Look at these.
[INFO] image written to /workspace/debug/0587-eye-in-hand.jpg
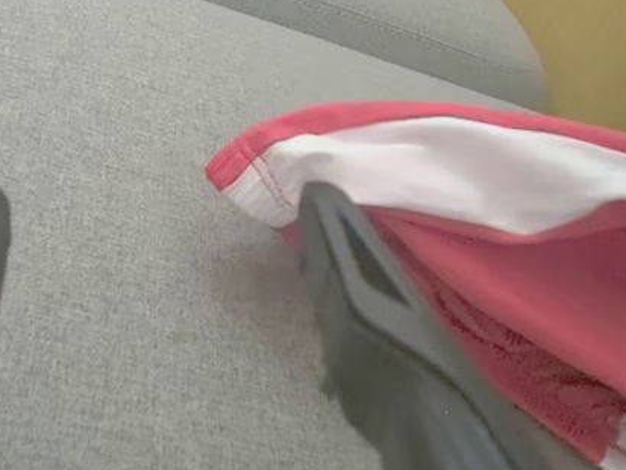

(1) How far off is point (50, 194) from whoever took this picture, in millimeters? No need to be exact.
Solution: 238
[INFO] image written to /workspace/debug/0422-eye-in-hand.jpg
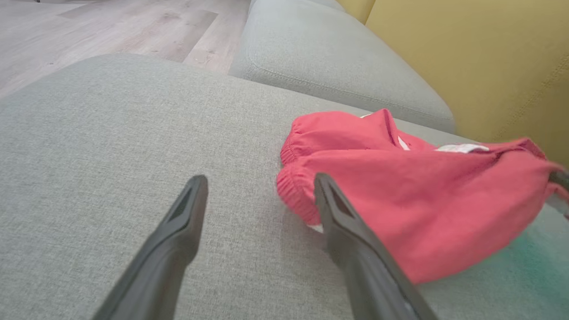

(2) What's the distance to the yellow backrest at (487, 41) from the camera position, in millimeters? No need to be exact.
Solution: 718
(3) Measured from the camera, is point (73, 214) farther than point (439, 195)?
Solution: No
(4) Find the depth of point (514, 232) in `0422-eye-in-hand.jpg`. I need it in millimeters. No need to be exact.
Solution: 214
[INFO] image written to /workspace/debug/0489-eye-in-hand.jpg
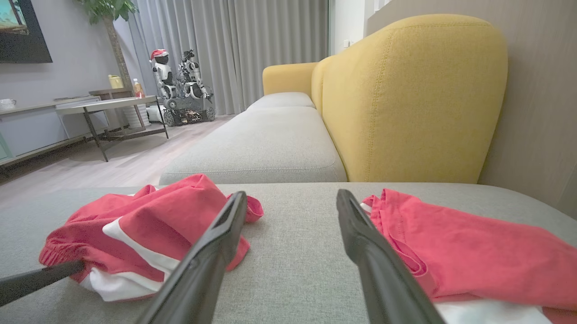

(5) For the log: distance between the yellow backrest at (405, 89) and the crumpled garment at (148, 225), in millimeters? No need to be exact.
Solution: 511
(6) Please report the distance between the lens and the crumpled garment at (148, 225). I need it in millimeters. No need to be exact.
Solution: 199
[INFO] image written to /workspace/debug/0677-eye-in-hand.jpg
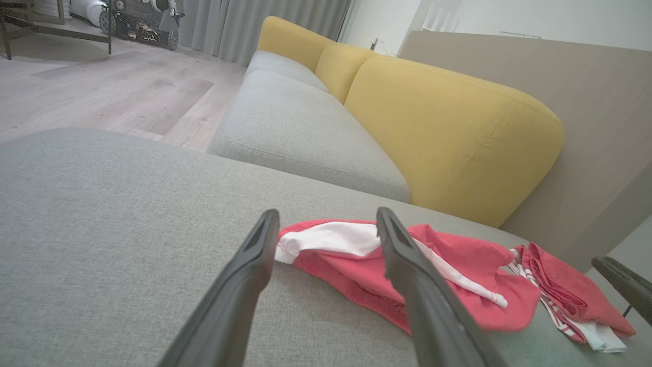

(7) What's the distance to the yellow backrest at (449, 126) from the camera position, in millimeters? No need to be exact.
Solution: 717
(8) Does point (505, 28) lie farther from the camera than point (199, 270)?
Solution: Yes
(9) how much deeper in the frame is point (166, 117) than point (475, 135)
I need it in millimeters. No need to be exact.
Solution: 635
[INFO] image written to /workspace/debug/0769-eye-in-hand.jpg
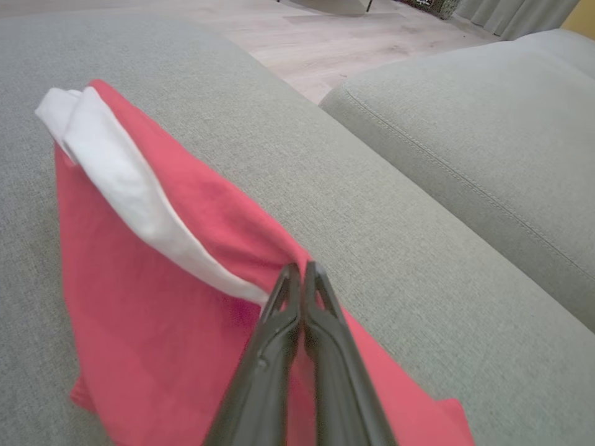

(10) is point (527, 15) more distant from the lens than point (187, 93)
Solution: Yes
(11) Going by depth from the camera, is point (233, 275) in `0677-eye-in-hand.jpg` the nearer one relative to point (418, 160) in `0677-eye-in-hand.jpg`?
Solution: Yes
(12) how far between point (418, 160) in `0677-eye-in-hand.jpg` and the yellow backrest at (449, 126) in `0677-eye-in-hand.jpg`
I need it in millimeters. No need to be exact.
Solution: 136
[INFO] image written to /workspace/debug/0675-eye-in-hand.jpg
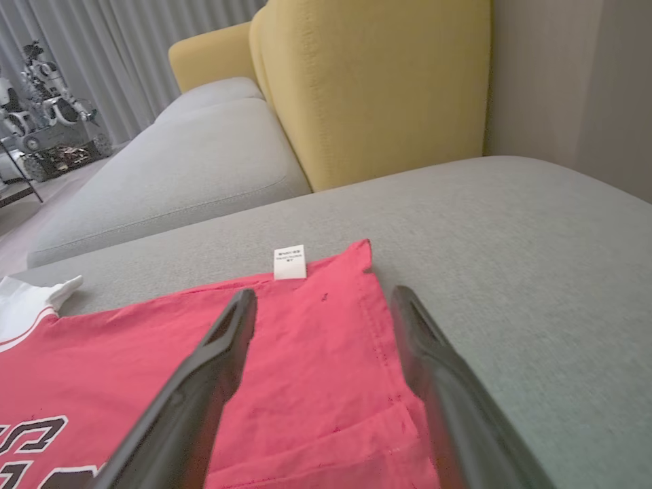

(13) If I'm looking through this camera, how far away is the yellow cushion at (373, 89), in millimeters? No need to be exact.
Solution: 521
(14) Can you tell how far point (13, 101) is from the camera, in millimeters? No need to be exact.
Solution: 2851
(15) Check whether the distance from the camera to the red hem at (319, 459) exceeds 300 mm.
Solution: No
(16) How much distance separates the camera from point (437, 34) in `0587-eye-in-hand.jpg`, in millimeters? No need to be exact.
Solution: 684
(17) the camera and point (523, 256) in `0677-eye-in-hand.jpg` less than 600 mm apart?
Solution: Yes
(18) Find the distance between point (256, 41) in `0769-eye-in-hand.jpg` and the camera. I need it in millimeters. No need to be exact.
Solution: 1390
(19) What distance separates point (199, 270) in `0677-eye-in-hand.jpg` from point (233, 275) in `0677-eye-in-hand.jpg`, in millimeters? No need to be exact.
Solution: 171
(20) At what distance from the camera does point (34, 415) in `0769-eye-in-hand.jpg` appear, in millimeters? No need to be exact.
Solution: 124
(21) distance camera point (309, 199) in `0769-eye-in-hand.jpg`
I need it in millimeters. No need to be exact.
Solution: 249
